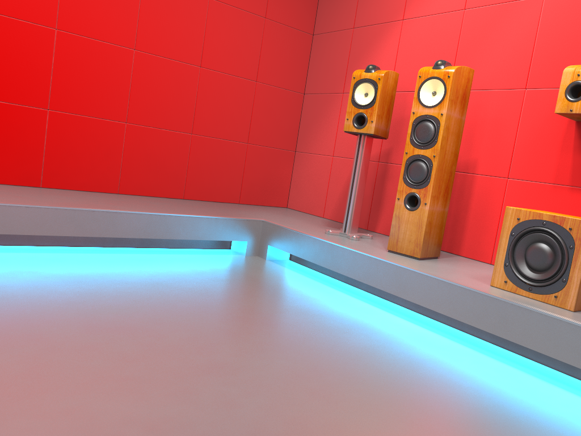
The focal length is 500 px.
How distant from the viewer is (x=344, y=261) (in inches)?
107

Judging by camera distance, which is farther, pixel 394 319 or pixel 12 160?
pixel 12 160

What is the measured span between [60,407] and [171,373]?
0.33 m

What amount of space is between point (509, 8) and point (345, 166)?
1.53 metres

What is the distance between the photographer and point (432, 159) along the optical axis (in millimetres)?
2612

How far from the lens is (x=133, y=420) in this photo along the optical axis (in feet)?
3.91

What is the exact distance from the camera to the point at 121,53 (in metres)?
3.40

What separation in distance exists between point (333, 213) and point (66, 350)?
2.71 meters

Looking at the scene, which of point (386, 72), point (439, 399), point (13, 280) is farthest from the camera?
point (386, 72)

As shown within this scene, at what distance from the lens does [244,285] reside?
8.44ft

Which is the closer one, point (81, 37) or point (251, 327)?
point (251, 327)

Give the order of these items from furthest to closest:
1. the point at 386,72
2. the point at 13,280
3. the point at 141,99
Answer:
1. the point at 141,99
2. the point at 386,72
3. the point at 13,280

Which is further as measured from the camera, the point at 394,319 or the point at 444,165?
the point at 444,165

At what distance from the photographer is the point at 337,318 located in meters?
2.25

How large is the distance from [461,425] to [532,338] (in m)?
0.66

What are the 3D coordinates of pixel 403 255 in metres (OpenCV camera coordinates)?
(0.61, 0.20, 2.72)

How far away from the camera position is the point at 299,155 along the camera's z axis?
4.37 metres

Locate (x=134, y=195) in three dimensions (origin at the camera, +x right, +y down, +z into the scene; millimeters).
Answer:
(-1125, -161, 3621)

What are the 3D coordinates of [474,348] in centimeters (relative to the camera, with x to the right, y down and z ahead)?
(78, 55, 213)

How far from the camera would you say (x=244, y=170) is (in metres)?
4.14

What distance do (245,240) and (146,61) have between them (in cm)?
144

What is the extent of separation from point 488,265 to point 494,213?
301mm

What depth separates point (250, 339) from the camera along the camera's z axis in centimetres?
183
